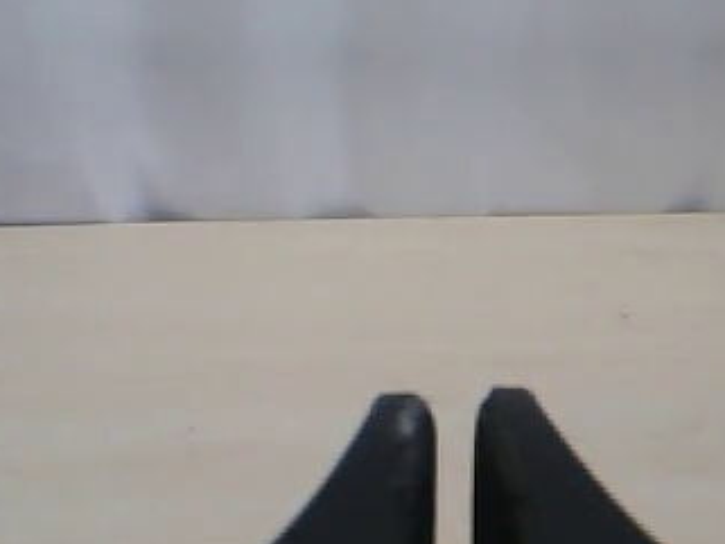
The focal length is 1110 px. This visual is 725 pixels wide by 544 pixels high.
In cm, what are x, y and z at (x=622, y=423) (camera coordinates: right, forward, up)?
(12.1, 51.7, -7.0)

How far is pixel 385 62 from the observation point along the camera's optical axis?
0.676 metres

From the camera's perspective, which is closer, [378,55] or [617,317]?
[617,317]

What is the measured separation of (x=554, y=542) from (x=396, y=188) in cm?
63.8

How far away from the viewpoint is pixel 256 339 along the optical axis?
58.4cm

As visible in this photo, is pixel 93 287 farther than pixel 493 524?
Yes

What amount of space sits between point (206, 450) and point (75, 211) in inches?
10.60

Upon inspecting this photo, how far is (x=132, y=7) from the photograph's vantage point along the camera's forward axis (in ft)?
2.135

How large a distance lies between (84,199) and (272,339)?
7.72 inches

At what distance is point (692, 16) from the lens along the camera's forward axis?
0.672 m

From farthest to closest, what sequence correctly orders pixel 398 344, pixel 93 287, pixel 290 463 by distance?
pixel 93 287, pixel 398 344, pixel 290 463

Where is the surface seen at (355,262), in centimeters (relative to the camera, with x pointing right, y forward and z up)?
(-0.4, 66.7, 0.5)

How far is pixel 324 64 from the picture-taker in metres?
0.674

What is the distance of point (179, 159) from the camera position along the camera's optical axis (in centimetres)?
70.0

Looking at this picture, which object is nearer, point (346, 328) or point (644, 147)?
point (346, 328)

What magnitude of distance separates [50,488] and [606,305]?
0.311 metres

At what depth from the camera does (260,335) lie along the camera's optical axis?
0.589 meters

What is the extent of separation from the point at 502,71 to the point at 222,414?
0.954 ft

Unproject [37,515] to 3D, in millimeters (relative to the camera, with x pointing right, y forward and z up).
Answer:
(-129, 459, -97)

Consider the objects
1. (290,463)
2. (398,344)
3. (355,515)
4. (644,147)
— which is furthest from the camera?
(644,147)

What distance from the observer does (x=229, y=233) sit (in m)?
0.705

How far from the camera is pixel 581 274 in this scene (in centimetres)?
65.6

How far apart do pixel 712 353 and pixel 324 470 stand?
22.2 centimetres
